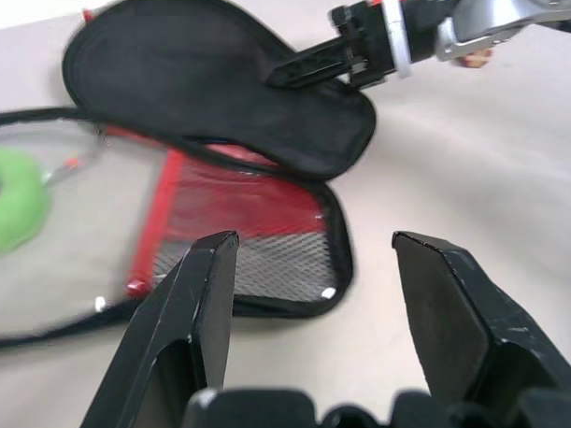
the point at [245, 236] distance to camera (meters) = 0.23
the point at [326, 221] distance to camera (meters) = 0.24
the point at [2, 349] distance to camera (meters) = 0.17
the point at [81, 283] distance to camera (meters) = 0.20
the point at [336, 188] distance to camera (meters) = 0.27
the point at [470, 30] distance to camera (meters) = 0.25
